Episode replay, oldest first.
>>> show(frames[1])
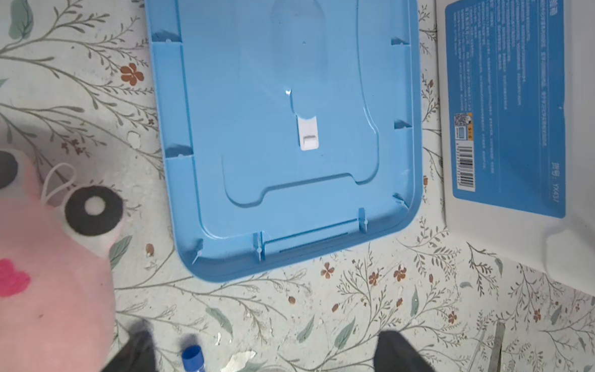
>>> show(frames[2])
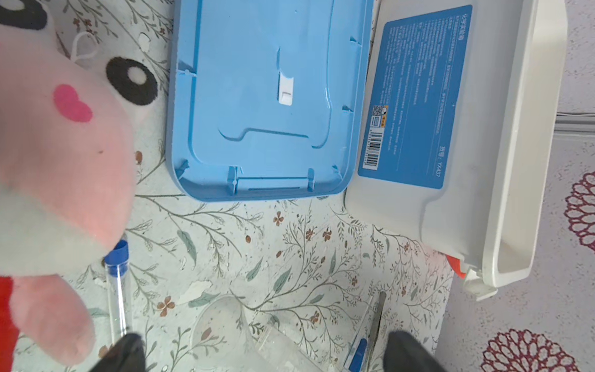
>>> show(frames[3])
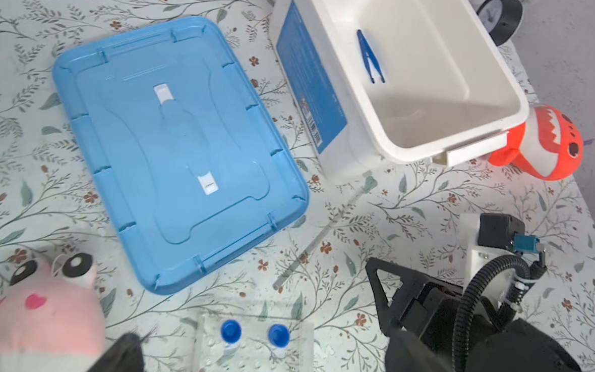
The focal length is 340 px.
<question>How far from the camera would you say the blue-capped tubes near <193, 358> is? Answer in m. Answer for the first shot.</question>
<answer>0.257 meters, roughly.</answer>
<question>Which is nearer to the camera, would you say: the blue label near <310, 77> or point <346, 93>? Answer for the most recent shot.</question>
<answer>Looks like point <346, 93>.</answer>
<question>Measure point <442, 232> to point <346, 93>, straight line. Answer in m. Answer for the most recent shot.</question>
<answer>0.292 meters</answer>
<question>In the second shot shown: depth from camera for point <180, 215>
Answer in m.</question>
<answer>0.265 meters or so.</answer>
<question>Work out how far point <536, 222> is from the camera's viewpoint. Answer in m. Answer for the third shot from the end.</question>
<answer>Roughly 0.280 meters.</answer>
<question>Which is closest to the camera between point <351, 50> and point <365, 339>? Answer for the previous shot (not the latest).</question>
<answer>Point <351, 50> is nearer the lens.</answer>
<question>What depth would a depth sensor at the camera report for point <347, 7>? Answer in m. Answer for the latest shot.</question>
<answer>I'd estimate 0.585 meters.</answer>
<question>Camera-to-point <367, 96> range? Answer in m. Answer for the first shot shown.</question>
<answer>0.317 meters.</answer>
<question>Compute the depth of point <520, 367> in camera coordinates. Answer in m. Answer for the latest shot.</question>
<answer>The camera is 0.219 meters from point <520, 367>.</answer>
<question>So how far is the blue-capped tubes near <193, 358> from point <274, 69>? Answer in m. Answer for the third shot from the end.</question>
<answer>That's roughly 0.217 meters.</answer>
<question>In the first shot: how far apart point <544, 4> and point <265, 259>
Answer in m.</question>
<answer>0.277 meters</answer>
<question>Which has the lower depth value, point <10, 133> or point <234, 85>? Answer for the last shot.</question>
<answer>Going with point <10, 133>.</answer>
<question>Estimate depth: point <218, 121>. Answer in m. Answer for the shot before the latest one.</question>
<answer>The camera is 0.271 meters from point <218, 121>.</answer>
